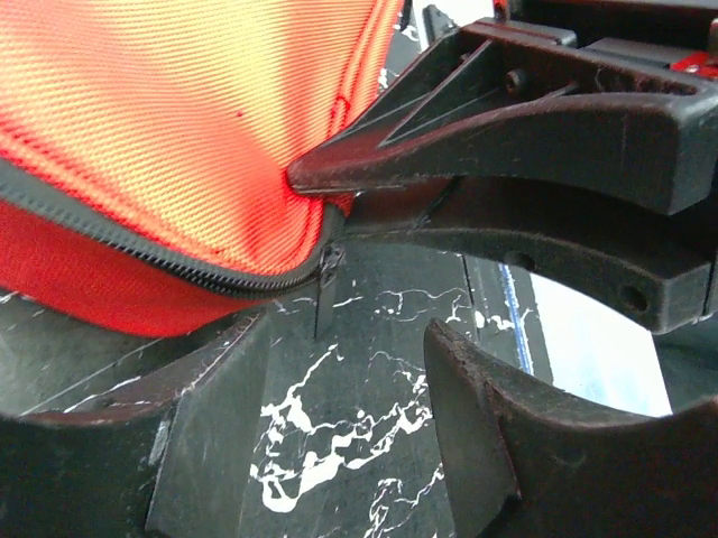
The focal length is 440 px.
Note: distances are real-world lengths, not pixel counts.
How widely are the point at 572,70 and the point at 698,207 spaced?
0.043 metres

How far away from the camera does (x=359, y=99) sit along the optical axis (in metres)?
0.194

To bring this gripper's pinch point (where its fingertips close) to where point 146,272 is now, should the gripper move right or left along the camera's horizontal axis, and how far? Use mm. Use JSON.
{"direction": "left", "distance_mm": 55}

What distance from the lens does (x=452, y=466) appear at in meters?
0.106

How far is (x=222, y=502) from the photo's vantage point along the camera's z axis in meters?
0.098

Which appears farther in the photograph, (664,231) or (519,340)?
(519,340)

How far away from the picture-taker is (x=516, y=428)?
6.6 cm

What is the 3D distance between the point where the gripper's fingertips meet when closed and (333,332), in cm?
11.1

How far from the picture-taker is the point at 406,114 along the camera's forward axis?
15.3cm

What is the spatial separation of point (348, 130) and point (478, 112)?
46 mm

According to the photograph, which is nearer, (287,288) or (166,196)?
(166,196)

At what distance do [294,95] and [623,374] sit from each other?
626mm

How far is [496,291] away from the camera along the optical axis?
0.409m

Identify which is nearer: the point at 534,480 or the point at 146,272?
the point at 534,480

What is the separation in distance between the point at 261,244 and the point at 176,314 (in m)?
0.050

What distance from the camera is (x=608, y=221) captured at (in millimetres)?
117

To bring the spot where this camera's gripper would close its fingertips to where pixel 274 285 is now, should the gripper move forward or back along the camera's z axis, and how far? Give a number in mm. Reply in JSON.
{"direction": "back", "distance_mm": 24}

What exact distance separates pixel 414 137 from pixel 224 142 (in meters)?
0.059

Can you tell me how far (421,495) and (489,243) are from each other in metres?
0.205

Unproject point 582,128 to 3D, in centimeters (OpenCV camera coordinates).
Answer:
(4.9, -3.0, 9.2)

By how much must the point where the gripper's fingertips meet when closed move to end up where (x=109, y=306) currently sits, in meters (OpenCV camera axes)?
(-0.082, -0.007, 0.002)

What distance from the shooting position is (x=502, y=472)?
72 millimetres

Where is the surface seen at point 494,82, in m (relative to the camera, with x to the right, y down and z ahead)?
(0.046, -0.061, 0.139)

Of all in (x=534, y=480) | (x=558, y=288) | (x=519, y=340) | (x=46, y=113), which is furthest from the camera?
(x=558, y=288)

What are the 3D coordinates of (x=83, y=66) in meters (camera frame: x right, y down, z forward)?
(-0.063, -0.049, 0.103)

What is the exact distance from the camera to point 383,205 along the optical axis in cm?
16.1

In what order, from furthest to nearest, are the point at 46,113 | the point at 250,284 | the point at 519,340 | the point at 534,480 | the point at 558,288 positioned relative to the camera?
the point at 558,288 > the point at 519,340 > the point at 250,284 > the point at 46,113 > the point at 534,480
